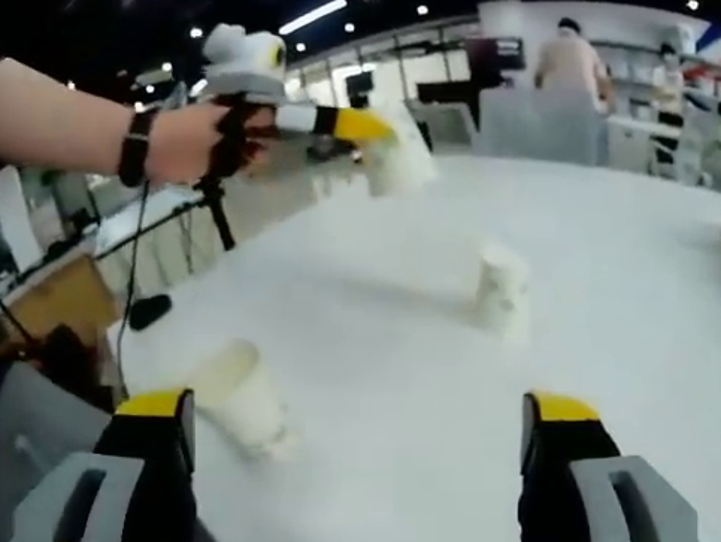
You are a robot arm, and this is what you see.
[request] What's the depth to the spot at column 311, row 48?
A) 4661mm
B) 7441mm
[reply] A
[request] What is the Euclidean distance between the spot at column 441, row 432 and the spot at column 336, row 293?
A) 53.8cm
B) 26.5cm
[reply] B
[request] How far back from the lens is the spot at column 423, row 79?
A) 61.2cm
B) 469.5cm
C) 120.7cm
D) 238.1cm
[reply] B
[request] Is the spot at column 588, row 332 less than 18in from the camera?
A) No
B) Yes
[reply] B
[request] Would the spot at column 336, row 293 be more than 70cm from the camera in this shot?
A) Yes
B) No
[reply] B
